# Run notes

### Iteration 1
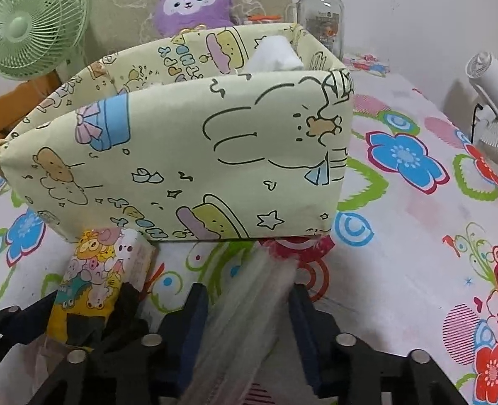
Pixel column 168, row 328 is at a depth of 8.0 cm.
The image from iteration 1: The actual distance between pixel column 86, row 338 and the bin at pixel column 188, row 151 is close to 10.1 cm.
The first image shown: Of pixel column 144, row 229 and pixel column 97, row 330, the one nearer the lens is pixel column 97, row 330.

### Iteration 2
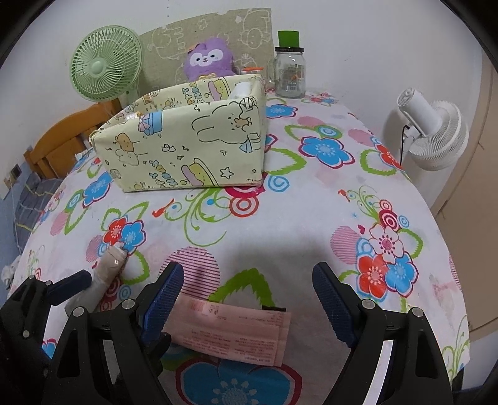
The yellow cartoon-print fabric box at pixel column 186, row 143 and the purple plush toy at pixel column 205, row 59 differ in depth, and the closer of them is the yellow cartoon-print fabric box.
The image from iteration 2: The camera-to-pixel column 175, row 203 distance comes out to 20.2 cm.
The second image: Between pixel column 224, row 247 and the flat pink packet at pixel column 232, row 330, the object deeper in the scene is pixel column 224, row 247.
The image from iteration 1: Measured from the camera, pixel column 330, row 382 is 5.8 cm away.
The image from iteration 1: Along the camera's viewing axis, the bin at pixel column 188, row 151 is 9.6 cm out.
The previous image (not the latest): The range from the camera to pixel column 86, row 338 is 9.2 cm.
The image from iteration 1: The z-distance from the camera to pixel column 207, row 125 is 8.7 cm.
